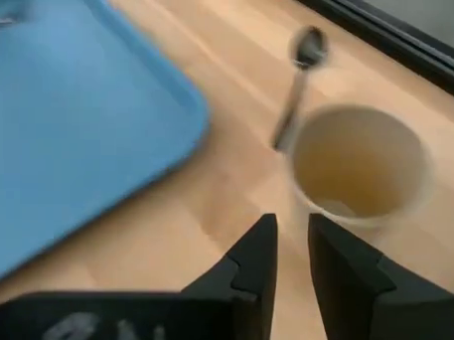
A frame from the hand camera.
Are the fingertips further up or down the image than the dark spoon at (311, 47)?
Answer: In the image, the fingertips appear further down.
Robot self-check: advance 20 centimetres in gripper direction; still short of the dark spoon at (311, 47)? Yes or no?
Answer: yes
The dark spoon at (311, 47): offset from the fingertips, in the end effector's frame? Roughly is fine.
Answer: It's 5 centimetres to the right, 7 centimetres up and 32 centimetres forward in the gripper's frame.
